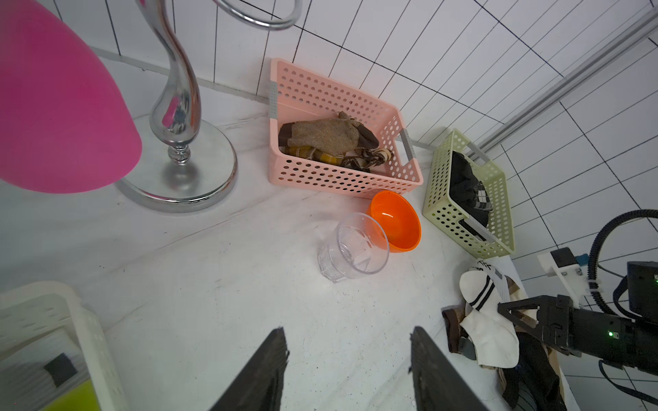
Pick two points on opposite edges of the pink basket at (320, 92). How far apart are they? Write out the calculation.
Real span ≈ 22.3 cm
Edges: (336, 193), (352, 87)
Span in the image = √((352 − 336)² + (193 − 87)²) = 107 px
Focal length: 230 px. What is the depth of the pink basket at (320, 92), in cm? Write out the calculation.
Distance = focal length × real span / span in the image = 230 × 22.3 / 107 = 47.9 cm
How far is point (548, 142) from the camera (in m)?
0.651
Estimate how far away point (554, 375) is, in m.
0.404
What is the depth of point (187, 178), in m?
0.302
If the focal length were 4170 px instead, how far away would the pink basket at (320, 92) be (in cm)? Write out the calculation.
Distance = focal length × real span / span in the image = 4170 × 22.3 / 107 = 869.1 cm
